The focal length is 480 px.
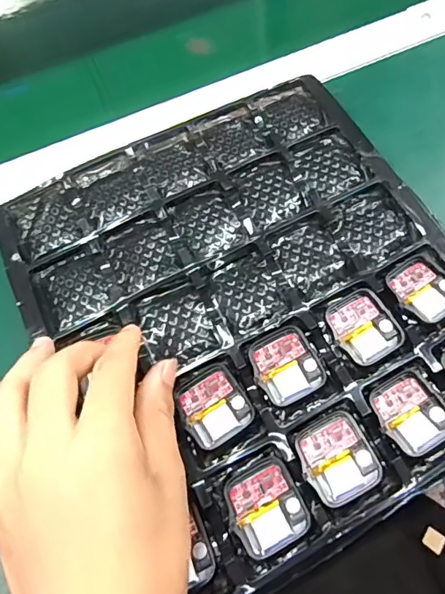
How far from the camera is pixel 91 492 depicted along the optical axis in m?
0.201

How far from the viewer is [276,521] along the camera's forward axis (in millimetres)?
258

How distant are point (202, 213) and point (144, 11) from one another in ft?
2.766

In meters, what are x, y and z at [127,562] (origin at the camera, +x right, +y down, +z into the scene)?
(-0.036, 0.102, 0.199)

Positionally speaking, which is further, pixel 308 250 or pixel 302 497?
pixel 308 250

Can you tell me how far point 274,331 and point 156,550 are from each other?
0.133m

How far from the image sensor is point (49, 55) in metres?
1.026

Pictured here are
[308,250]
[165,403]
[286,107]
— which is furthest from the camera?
[286,107]

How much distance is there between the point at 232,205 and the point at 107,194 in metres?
0.092

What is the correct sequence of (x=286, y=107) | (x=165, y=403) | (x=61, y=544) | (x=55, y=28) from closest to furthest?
(x=61, y=544) < (x=165, y=403) < (x=286, y=107) < (x=55, y=28)

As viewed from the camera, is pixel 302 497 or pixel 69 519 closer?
pixel 69 519

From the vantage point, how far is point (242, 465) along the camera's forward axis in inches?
10.97

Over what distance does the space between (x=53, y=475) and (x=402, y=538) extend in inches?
11.84

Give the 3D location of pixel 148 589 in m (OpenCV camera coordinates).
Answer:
(-0.028, 0.114, 0.202)

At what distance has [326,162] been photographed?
33.6 centimetres

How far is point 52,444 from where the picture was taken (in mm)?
207

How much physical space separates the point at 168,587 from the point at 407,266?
0.714ft

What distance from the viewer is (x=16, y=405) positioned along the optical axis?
23.2 centimetres

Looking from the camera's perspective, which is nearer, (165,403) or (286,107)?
(165,403)

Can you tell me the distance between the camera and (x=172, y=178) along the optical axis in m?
0.345

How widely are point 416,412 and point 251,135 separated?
22.3 cm

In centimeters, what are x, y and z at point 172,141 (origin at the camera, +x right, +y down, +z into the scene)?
(-3.8, -12.0, 36.0)

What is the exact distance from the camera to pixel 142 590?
0.656ft
